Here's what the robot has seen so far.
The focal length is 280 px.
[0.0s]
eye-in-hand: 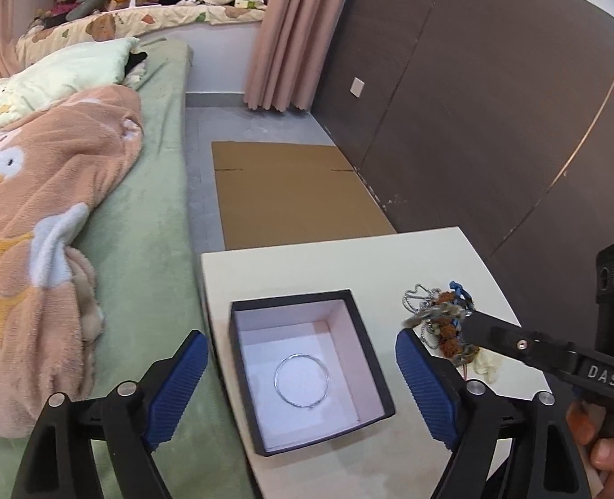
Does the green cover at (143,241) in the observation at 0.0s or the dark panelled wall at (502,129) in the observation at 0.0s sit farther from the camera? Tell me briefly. The dark panelled wall lies farther out.
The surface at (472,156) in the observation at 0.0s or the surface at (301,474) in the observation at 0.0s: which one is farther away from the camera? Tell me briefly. The farther one is the surface at (472,156) in the observation at 0.0s.
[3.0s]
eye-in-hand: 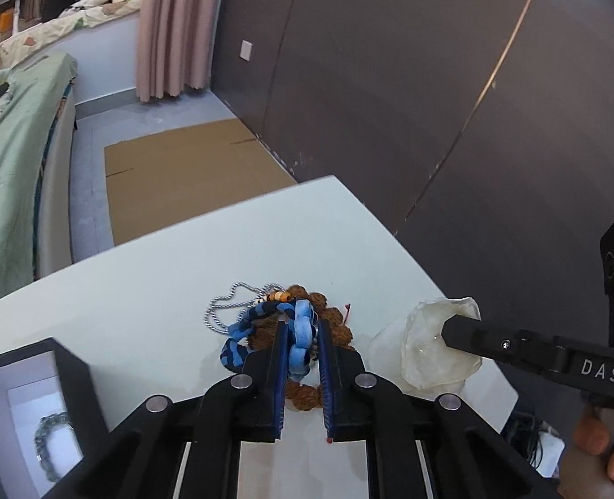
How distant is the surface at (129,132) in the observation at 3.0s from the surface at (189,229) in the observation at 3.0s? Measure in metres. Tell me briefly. Around 1.204m, point to point.
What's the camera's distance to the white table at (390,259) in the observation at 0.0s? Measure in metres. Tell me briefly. It's about 0.368m away.
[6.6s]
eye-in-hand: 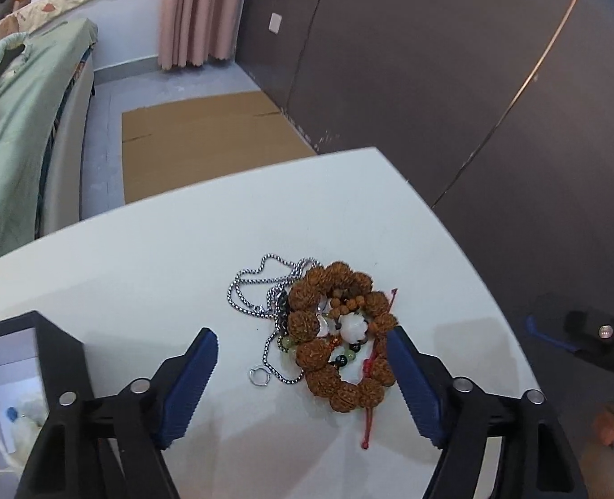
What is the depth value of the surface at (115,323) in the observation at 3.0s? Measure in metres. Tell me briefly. I'd say 0.179m.
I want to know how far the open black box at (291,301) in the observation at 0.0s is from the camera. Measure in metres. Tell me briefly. Depth: 0.225m.
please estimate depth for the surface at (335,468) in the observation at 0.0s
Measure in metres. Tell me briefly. It's about 0.185m away.
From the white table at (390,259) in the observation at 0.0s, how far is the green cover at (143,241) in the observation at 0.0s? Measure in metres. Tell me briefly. The distance is about 0.318m.
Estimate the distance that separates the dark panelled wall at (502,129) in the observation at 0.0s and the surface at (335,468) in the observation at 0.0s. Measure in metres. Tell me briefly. 0.909m or so.
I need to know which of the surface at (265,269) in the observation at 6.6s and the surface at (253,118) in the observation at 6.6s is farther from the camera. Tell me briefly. I'd go with the surface at (253,118) in the observation at 6.6s.
